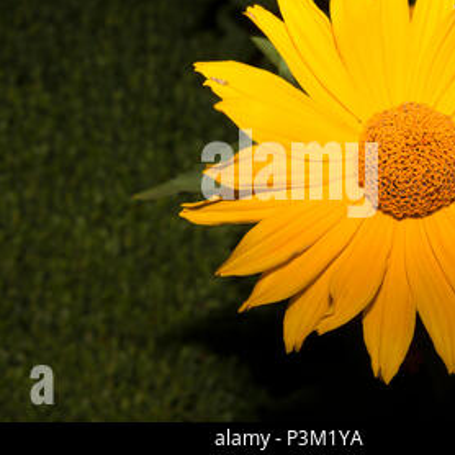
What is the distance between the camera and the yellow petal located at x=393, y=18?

Maybe 18.8 cm.

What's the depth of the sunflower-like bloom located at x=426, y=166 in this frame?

Around 19.8 cm.

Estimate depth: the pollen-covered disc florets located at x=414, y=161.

Its depth is about 19.7 cm.

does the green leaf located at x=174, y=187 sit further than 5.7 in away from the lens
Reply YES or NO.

YES

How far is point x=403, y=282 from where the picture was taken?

The depth is 19.6 cm.

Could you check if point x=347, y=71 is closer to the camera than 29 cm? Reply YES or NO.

YES

